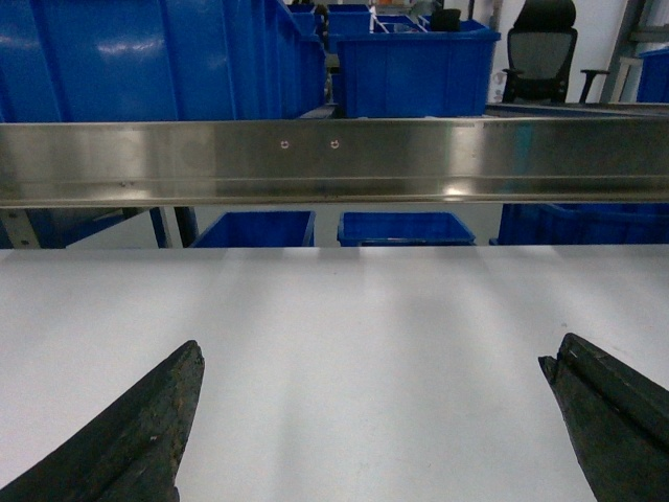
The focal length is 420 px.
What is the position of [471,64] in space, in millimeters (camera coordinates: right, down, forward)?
(276, -437, 934)

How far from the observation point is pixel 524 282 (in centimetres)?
51.5

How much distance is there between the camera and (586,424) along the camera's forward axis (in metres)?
0.09

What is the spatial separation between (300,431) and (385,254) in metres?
0.30

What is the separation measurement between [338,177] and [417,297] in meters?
0.17

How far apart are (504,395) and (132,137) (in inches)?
18.39

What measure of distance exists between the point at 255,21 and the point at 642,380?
1.593 ft

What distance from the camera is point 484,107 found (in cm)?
98.0

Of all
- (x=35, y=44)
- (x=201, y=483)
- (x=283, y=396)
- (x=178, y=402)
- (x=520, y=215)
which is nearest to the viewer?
(x=178, y=402)

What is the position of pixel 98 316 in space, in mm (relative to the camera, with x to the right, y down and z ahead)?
(-273, 61, 460)

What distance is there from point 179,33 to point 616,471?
0.51 metres

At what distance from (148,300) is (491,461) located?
391 mm

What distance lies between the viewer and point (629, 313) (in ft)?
1.51

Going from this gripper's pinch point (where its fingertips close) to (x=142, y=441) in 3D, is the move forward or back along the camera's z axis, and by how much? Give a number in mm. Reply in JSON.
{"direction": "back", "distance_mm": 27}

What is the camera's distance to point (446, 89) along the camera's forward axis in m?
0.95

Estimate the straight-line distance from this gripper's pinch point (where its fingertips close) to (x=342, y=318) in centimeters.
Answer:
35.5

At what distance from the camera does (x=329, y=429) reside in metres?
0.33

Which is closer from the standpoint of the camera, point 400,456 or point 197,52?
point 400,456

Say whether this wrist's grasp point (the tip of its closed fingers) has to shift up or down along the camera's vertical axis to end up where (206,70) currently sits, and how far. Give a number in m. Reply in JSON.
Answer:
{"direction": "up", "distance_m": 0.230}

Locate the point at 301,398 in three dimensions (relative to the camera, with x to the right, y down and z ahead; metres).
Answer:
(-0.038, 0.117, 0.356)

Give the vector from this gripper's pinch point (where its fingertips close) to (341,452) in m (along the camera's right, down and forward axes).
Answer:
(-0.013, 0.119, 0.211)

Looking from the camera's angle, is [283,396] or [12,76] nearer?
[283,396]

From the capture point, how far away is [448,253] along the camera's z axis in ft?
1.89

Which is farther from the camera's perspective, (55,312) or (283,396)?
(55,312)

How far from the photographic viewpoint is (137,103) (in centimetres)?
47.1

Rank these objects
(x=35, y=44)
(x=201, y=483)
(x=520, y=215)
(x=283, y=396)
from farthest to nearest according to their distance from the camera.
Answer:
(x=520, y=215)
(x=35, y=44)
(x=283, y=396)
(x=201, y=483)

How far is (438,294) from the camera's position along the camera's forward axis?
1.613 ft
